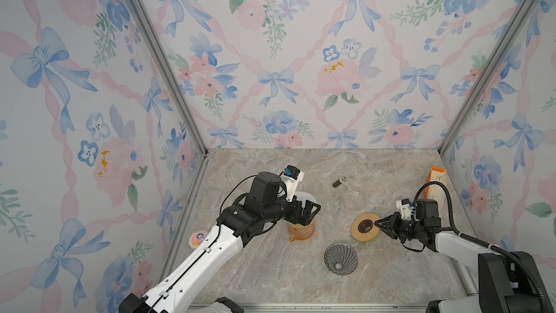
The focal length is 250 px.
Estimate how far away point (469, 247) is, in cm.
54.6
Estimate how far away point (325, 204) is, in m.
1.040
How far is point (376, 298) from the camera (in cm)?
81.5
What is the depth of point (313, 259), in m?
0.892
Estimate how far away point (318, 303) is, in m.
0.806
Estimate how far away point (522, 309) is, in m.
0.436
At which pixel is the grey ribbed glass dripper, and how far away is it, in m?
(341, 258), 0.858 m
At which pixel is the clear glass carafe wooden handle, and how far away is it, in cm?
(338, 181), 101.1 cm
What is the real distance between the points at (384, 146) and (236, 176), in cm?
73.5
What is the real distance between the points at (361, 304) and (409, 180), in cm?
57.5
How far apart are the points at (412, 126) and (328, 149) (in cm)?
40.8
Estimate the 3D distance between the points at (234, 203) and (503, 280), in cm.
55.3
